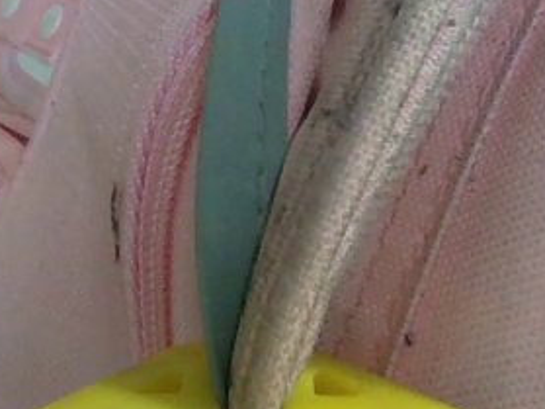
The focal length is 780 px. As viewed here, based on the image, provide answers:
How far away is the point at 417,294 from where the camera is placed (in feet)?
0.34

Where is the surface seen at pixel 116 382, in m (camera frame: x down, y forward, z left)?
(0.018, 0.083, 0.016)

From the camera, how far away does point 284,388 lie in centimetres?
8.5

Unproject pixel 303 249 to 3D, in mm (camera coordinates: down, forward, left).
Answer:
(5, 88, -3)

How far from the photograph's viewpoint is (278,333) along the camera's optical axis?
0.284ft

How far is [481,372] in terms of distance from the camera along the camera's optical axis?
0.327ft

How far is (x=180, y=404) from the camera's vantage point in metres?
0.08

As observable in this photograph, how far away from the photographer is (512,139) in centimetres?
10.0

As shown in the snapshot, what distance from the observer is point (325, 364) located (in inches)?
3.48

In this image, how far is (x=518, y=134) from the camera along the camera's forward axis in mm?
100

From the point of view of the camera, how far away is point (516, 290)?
0.321ft
